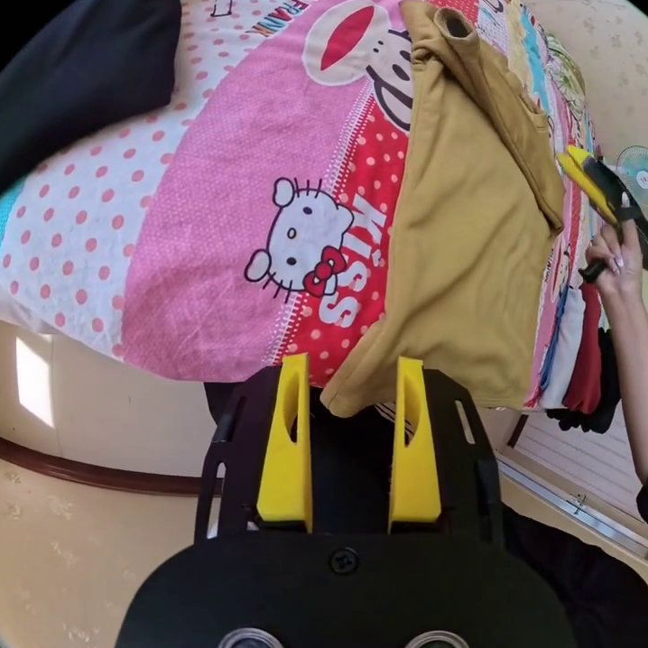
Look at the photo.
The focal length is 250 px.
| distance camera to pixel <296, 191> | 18.2 cm. |
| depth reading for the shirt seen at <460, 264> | 25.4 cm. |
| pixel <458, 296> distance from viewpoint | 27.0 cm. |
